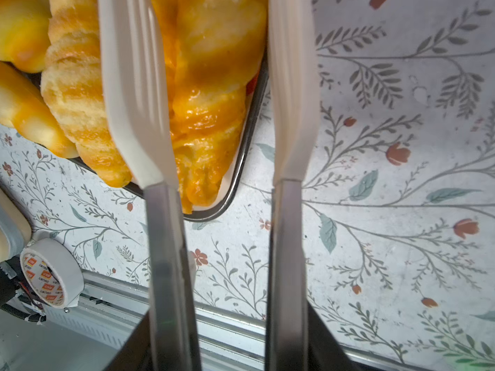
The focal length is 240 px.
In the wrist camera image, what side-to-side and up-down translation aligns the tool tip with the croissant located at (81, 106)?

Left: 9.7 centimetres, then up: 5.0 centimetres

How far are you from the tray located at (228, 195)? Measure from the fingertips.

8.0 centimetres

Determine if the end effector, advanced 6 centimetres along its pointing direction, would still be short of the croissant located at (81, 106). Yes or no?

Yes

